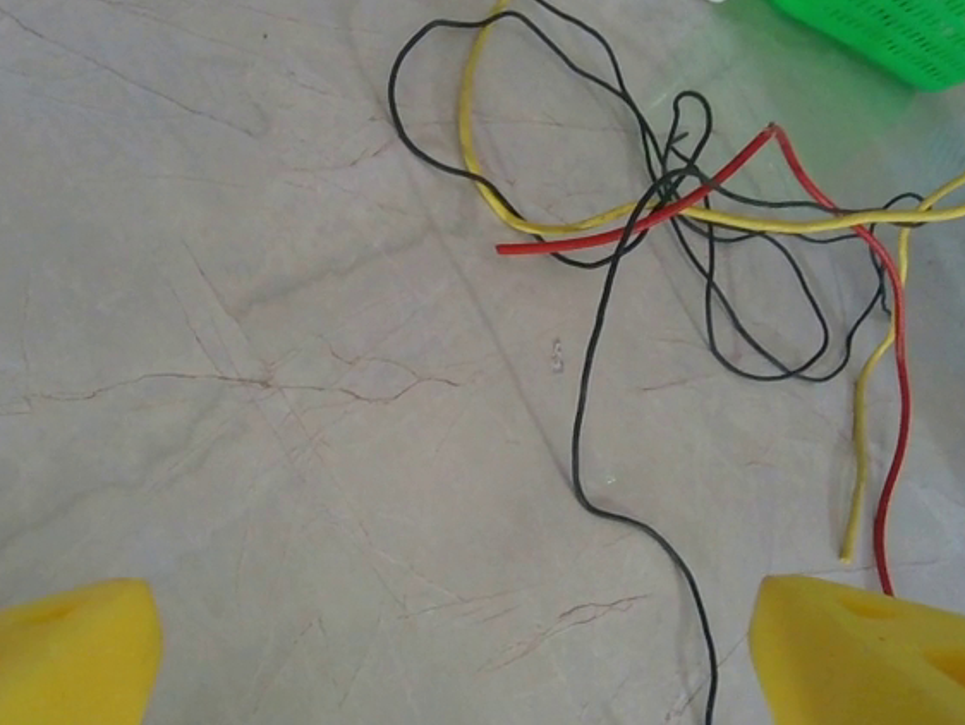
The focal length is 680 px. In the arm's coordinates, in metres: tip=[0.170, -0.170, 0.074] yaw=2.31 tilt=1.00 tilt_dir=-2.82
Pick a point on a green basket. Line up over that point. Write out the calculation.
Green basket: pixel (922, 9)
Where the gripper would land: (299, 630)
Offset right in the image ≈ 0.294 m
Offset up in the image ≈ 0.307 m
Image right, in the arm's axes = (cos(yaw), sin(yaw)) = (cos(2.31), sin(2.31)) = (-0.674, 0.739)
Image up, in the arm's axes = (-sin(yaw), cos(yaw)) = (-0.739, -0.674)
Move = offset right × image right + offset up × image up = 0.294 × (-0.674, 0.739) + 0.307 × (-0.739, -0.674) = (-0.425, 0.010) m
Target = tip + move = (0.170, -0.170) + (-0.425, 0.010) = (-0.255, -0.160) m
Distance to move = √((-0.425)² + 0.010²) = 0.425 m
Lined up before the move (within 0.02 m)? 0.425 ≥ 0.02, so no
